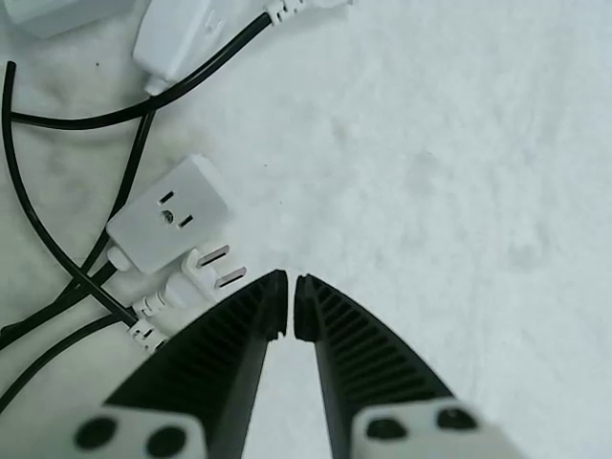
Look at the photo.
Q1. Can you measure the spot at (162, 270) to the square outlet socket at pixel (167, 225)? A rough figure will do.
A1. 3 cm

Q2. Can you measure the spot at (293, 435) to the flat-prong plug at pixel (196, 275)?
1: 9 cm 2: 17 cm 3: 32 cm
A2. 1

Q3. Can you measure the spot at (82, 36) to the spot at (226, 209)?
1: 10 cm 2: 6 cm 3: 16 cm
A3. 1

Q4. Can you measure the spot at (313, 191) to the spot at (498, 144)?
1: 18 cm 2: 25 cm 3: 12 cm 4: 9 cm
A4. 4

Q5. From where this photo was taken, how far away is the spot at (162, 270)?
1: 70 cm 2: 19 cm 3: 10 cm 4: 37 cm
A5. 2

